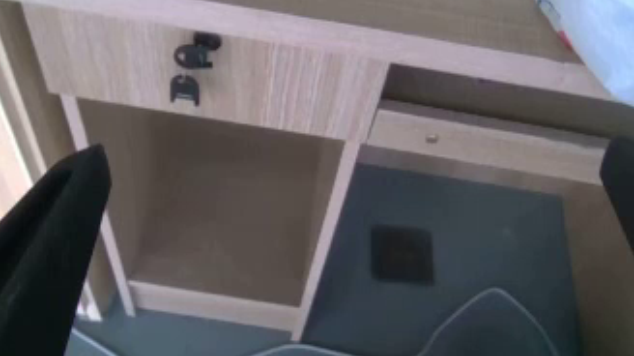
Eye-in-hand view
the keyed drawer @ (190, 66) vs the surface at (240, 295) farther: The surface at (240, 295).
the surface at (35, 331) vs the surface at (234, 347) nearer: The surface at (35, 331).
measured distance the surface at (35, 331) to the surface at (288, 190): 96.8 centimetres.
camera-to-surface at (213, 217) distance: 101.3 centimetres.
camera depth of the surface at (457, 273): 113.6 centimetres.
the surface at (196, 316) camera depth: 103.9 centimetres.
